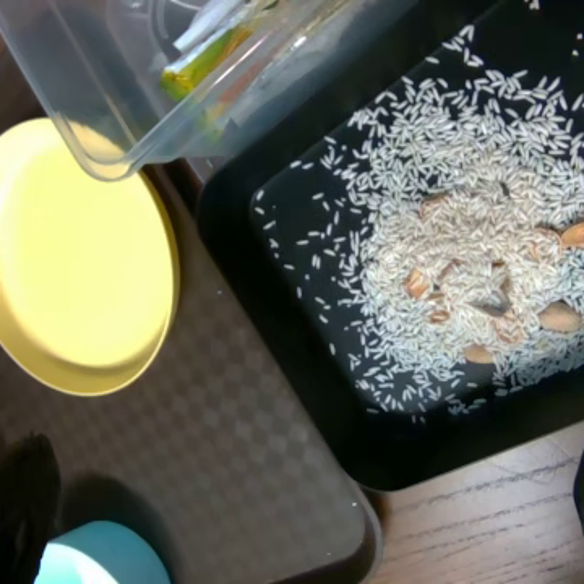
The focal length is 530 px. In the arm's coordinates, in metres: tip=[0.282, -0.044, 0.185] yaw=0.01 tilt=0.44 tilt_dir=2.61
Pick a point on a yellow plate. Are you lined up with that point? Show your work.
Yellow plate: pixel (72, 253)
Going straight down, the gripper lands at: (452, 288)
Error right in the picture ≈ -0.259 m
Error up in the picture ≈ 0.002 m
Picture right, in the arm's axes = (cos(yaw), sin(yaw)) = (cos(0.01), sin(0.01)) = (1.000, 0.010)
Picture up, in the arm's axes = (-sin(yaw), cos(yaw)) = (-0.010, 1.000)
Move = error right * picture right + error up * picture up = -0.259 * (1.000, 0.010) + 0.002 * (-0.010, 1.000) = (-0.259, -0.001) m
Target = tip + move = (0.282, -0.044) + (-0.259, -0.001) = (0.023, -0.045) m
Distance to move = sqrt((-0.259)^2 + (-0.001)^2) = 0.259 m
Lined up (within 0.02 m)? 0.259 >= 0.02, so no
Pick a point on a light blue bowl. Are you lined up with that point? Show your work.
Light blue bowl: pixel (99, 553)
Going straight down, the gripper lands at: (452, 288)
Error right in the picture ≈ -0.222 m
Error up in the picture ≈ -0.201 m
Picture right, in the arm's axes = (cos(yaw), sin(yaw)) = (cos(0.01), sin(0.01)) = (1.000, 0.010)
Picture up, in the arm's axes = (-sin(yaw), cos(yaw)) = (-0.010, 1.000)
Move = error right * picture right + error up * picture up = -0.222 * (1.000, 0.010) + (-0.201) * (-0.010, 1.000) = (-0.220, -0.203) m
Target = tip + move = (0.282, -0.044) + (-0.220, -0.203) = (0.062, -0.247) m
Distance to move = sqrt((-0.220)^2 + (-0.203)^2) = 0.299 m
Lined up (within 0.02 m)? 0.299 >= 0.02, so no
